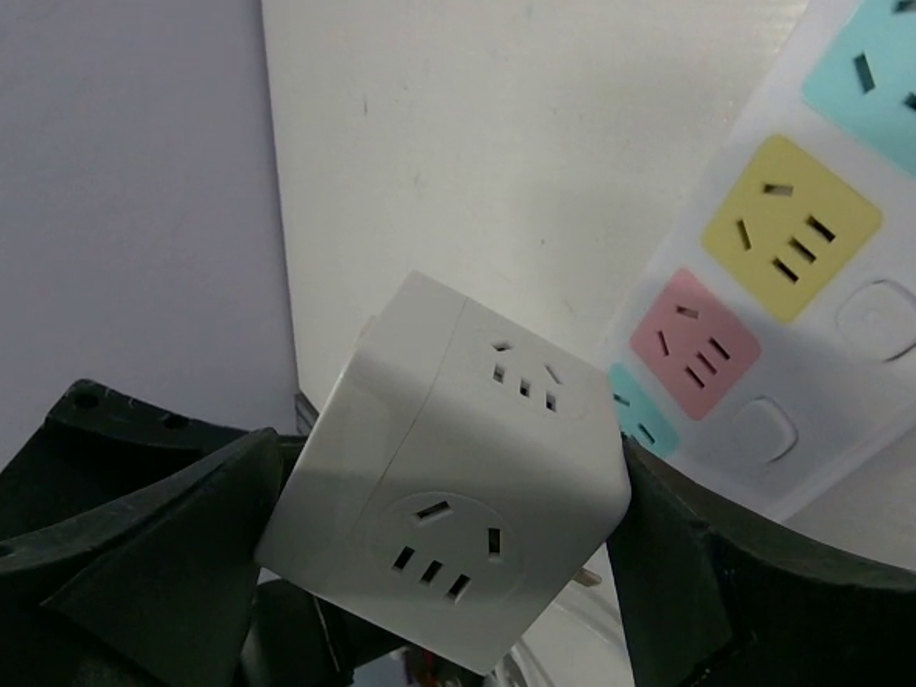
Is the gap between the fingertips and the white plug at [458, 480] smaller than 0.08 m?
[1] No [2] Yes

2

